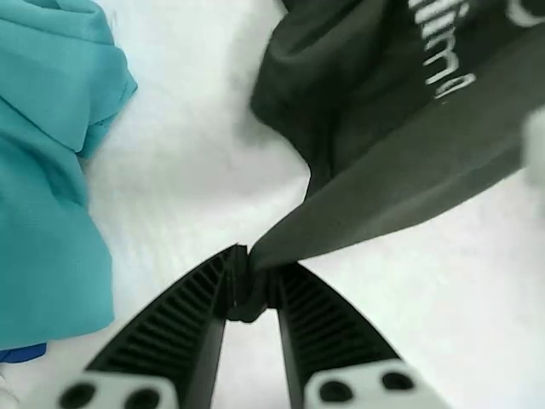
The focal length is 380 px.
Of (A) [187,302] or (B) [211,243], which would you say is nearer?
(A) [187,302]

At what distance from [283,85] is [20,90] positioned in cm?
10.3

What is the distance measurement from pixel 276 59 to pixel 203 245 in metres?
0.10

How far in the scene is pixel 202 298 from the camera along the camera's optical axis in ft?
0.35

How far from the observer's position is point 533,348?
7.94 inches

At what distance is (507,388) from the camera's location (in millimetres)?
207

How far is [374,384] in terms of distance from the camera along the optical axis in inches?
2.91

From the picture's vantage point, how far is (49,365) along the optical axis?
0.23 m

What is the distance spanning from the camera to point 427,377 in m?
0.21

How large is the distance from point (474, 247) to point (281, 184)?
0.10 metres

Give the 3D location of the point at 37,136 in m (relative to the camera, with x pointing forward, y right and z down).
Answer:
(0.150, -0.091, -0.026)

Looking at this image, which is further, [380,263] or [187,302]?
[380,263]

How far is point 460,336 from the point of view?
0.20 metres

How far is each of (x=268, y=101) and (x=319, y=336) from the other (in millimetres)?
119

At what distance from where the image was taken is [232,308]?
0.12 metres

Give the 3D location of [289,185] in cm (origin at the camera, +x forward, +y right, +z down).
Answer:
(19.2, 0.9, -0.9)

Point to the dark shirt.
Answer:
(400, 137)

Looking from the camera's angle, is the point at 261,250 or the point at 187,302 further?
the point at 261,250
